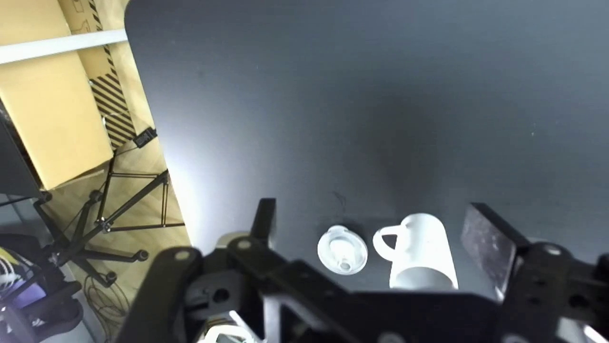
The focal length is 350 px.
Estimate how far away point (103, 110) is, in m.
1.438
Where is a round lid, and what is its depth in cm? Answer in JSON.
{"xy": [341, 246], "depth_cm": 60.9}
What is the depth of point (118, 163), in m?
1.737
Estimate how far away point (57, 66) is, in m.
1.209
